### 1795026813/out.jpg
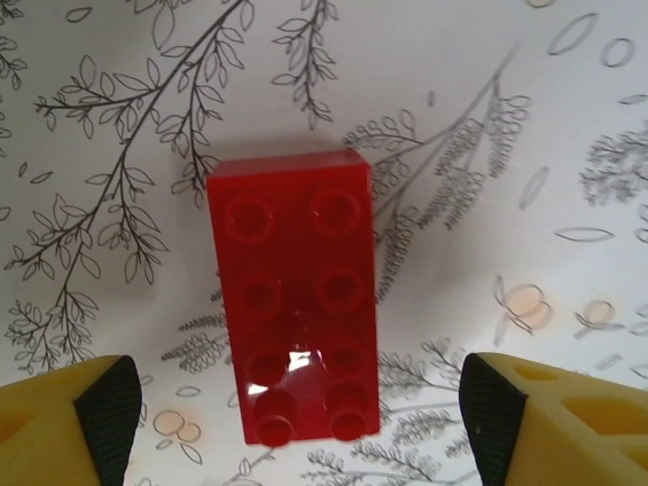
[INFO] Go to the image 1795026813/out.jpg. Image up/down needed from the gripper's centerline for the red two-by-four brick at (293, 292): Up
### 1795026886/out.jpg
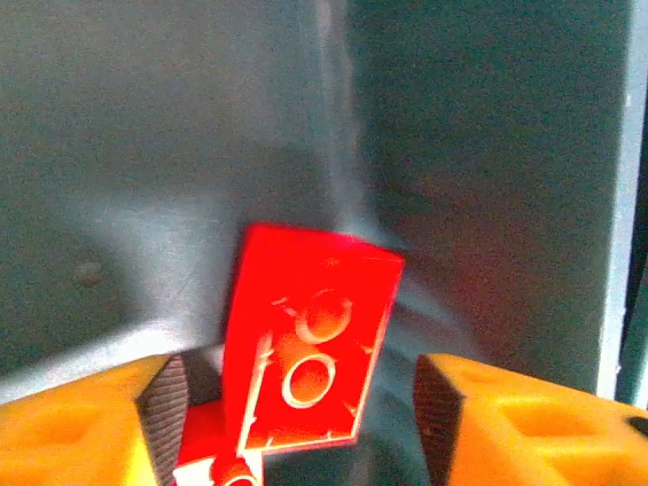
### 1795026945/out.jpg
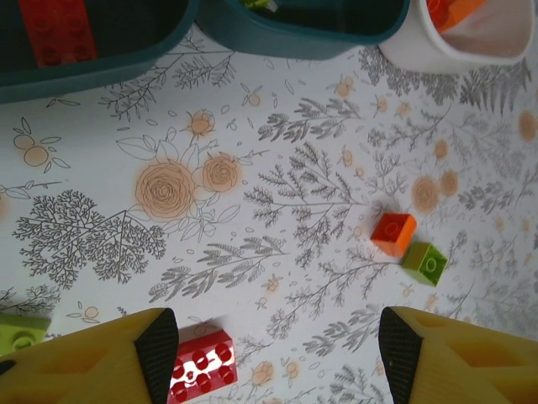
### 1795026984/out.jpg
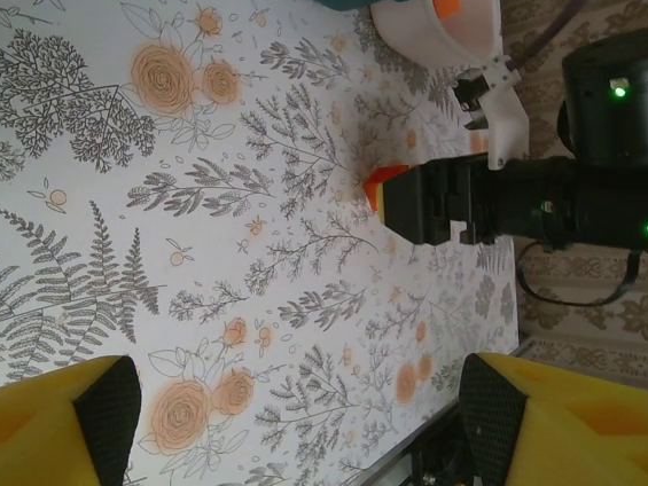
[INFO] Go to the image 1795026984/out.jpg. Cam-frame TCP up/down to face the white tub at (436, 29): Up
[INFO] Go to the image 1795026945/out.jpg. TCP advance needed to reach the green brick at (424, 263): 19 centimeters
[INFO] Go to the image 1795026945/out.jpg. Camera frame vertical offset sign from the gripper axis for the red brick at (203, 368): Down
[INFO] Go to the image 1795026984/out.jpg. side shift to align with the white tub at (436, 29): Right: 12 centimeters
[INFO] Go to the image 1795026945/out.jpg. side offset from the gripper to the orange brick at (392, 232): Right: 11 centimeters
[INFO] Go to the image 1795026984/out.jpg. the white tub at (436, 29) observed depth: 38 centimeters
